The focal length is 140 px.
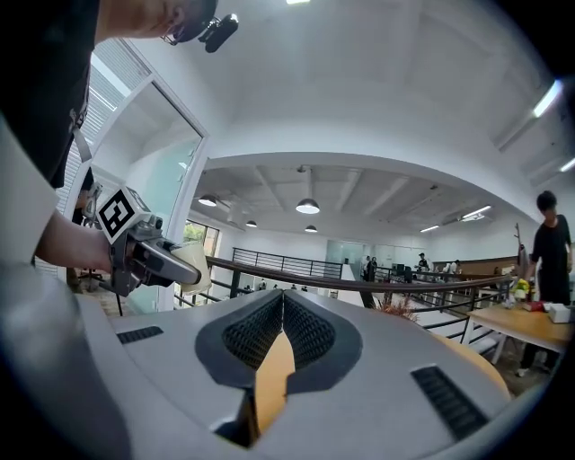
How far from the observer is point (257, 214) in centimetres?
718.9

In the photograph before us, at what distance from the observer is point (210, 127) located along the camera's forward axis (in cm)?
132.7

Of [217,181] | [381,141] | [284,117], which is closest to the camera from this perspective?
[381,141]

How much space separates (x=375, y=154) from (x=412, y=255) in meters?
7.555

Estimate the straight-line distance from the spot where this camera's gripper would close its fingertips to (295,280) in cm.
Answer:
103.2

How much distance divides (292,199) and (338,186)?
2.047 meters

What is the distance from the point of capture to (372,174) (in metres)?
3.544

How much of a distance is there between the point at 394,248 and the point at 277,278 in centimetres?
749.7

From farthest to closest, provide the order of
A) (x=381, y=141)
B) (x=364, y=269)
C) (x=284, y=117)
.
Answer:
(x=364, y=269) > (x=284, y=117) > (x=381, y=141)

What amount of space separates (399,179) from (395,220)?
3.803 m

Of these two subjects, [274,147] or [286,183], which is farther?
[286,183]

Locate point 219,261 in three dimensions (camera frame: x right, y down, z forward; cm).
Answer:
(-67.5, 35.2, 123.9)

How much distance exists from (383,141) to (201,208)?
5488mm

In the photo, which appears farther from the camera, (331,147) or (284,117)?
(284,117)

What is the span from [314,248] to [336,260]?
1333 mm

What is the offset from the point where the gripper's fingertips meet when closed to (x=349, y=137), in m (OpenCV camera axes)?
(0.645, -0.989, 1.096)

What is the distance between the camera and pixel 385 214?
5.806 m

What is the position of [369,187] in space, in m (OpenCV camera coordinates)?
(2.835, -1.355, 4.213)

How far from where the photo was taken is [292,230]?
6828 millimetres

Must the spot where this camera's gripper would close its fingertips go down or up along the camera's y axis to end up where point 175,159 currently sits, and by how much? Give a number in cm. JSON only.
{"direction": "up", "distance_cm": 75.8}

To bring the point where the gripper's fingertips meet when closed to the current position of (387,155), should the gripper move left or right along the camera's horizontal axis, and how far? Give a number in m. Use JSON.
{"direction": "right", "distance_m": 0.997}

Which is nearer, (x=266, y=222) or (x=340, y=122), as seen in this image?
(x=340, y=122)

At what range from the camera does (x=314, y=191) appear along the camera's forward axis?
16.915 feet

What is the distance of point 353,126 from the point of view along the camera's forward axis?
1.231 m

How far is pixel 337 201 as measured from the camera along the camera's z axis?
572.3cm

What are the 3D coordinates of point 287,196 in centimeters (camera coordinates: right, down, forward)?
(-4.0, -125.5, 558.4)

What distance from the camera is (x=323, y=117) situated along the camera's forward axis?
4.344 feet
